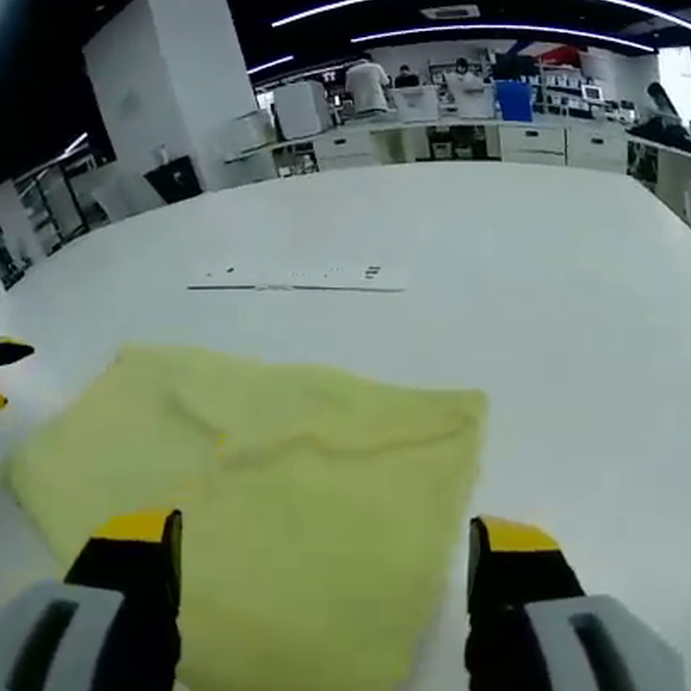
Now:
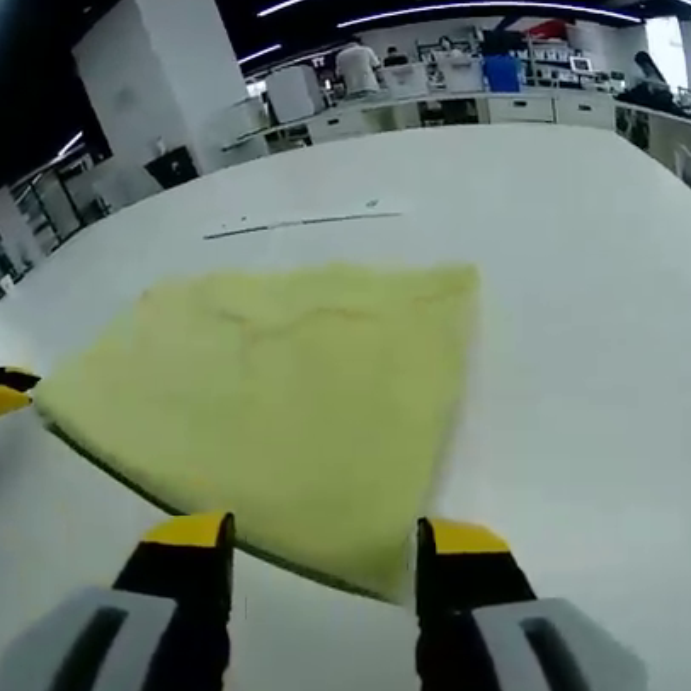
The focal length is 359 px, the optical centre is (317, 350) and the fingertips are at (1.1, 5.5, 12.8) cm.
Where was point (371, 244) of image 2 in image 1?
[367, 333]
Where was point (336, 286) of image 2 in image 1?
[324, 401]
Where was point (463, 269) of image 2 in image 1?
[468, 395]
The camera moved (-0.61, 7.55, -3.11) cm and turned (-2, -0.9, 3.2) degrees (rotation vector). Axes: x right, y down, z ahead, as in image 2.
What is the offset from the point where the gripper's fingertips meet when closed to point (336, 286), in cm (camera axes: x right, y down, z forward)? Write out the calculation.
Match in image 1: (324, 401)
Lens distortion: small
Corrected for the turn = (324, 401) rotated by (2, 0.9, -3.2) degrees = (332, 388)
Shift in y = 388 - 286 = 102 px
Pixels from centre = 388 - 350 = 38 px
Depth = (focal length × move down - pixels from centre × move ahead) / shift = (359 × 7.55 - 38 × (-3.11)) / 102 = (2710.45 - (-118.18)) / 102 = 2828.63 / 102 = 27.7 cm
Right of the camera = (x - centre x) × depth / focal length = (336 - 317) × 27.7 / 359 = 1.5 cm
Down from the camera = (y - centre y) × depth / focal length = (286 - 350) × 27.7 / 359 = -4.9 cm
Offset = (right, down, depth) - fingertips = (1.5, -4.9, 27.7) - (1.1, 5.5, 12.8) = (0.4, -10.4, 14.9) cm
If I closed now, would that point be between the fingertips? no
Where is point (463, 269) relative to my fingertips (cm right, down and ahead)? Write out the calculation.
Match in image 1: (468, 395)
Lens distortion: too large to triangulate
Estimated depth ≈ 25.0 cm
Right of the camera ≈ 11.0 cm
Down from the camera ≈ -6.1 cm
Offset = (right, down, depth) - fingertips = (11.0, -6.1, 25.0) - (1.1, 5.5, 12.8) = (9.9, -11.6, 12.2) cm
If I closed now, would that point be between the fingertips? no
